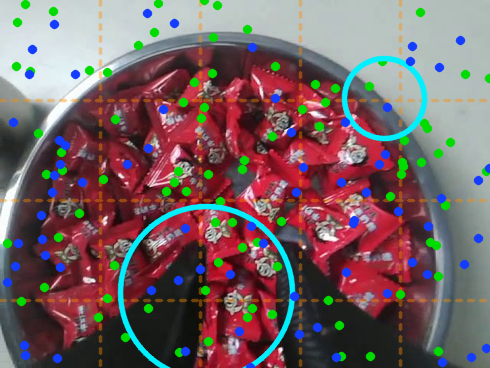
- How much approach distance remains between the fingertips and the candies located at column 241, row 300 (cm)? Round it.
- 6 centimeters
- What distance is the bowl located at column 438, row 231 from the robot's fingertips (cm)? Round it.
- 11 centimeters
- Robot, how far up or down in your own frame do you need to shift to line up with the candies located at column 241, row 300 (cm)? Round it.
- 6 centimeters down
